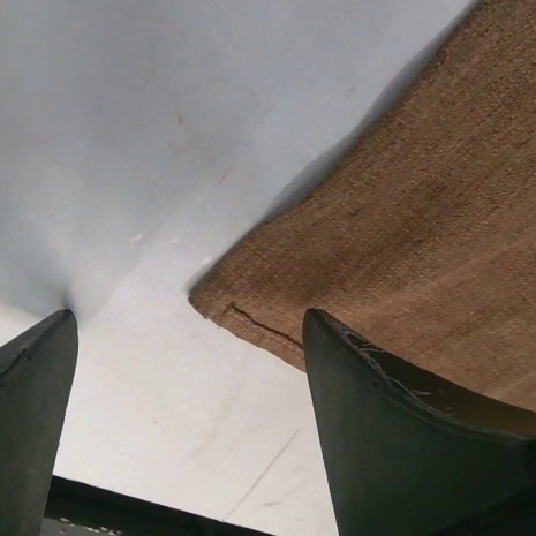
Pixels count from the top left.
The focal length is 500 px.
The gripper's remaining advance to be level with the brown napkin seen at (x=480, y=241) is 2.4 cm.
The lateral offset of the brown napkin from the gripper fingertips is 9.3 cm to the right.
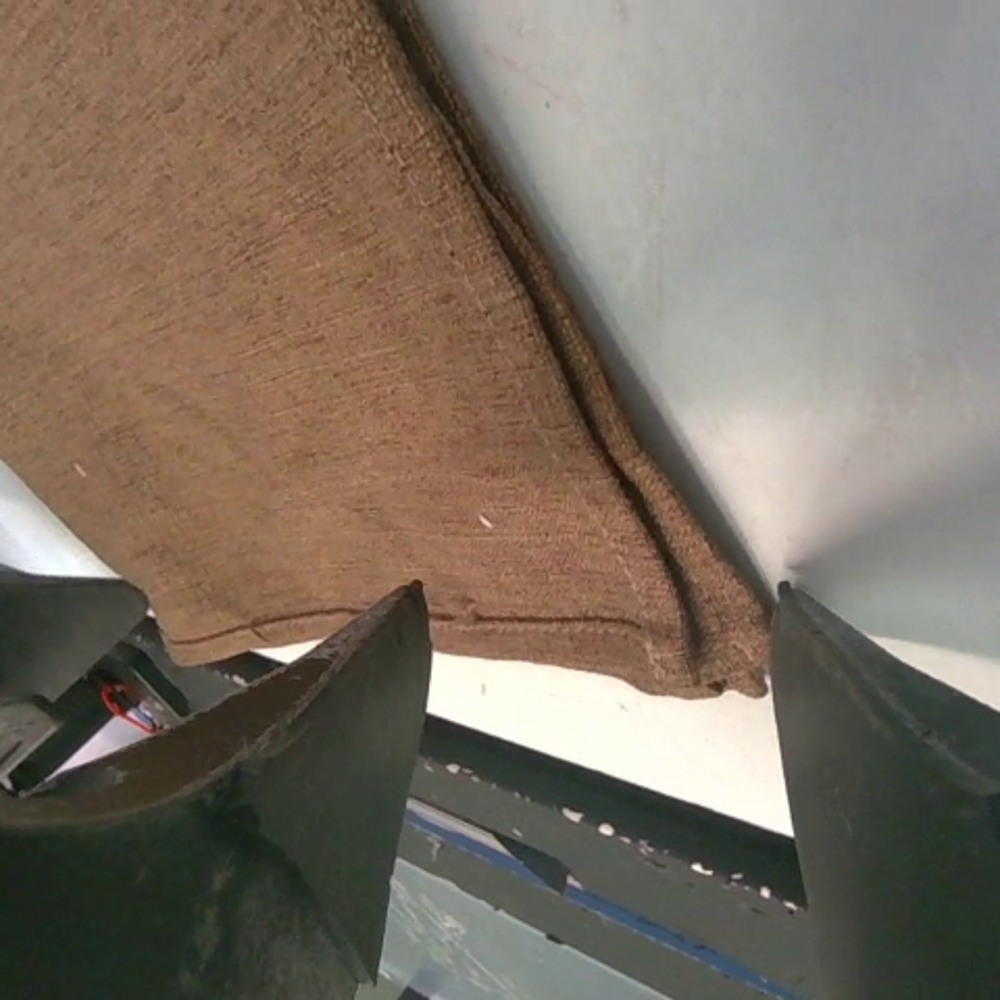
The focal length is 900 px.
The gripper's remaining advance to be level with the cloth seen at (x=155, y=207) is 6.5 cm.
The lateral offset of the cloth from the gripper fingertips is 8.2 cm to the left.
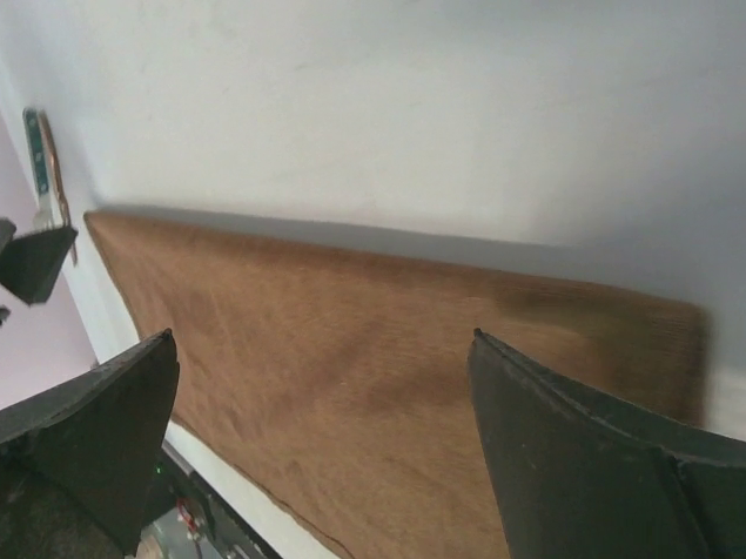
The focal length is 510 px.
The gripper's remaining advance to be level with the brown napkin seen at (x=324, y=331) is 5.6 cm.
